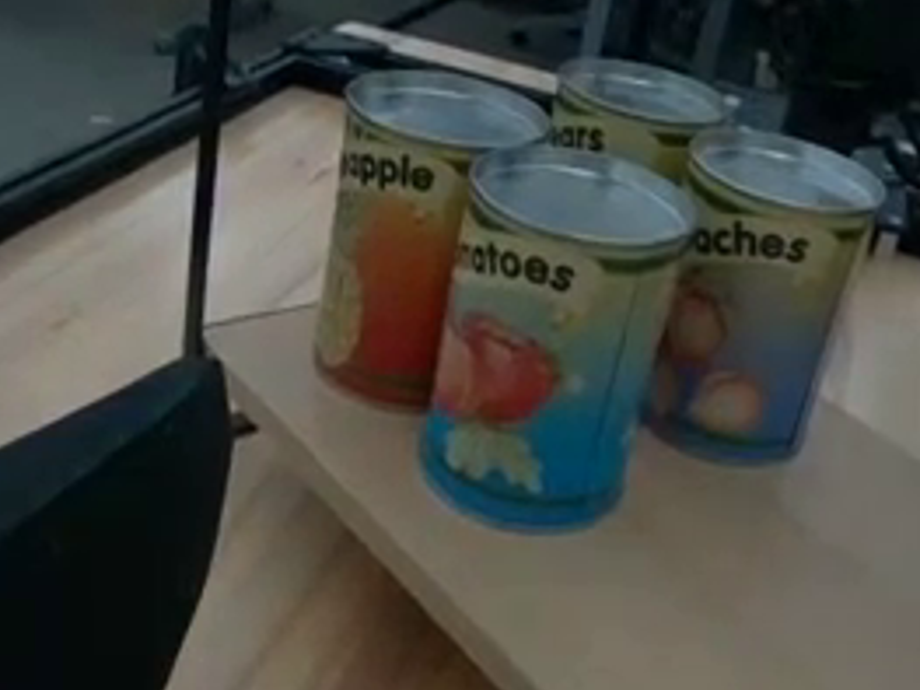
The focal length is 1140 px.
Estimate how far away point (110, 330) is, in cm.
46.3
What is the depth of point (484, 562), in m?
0.321
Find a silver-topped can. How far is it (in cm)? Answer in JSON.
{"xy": [792, 201], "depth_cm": 35.7}
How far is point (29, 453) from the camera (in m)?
0.082
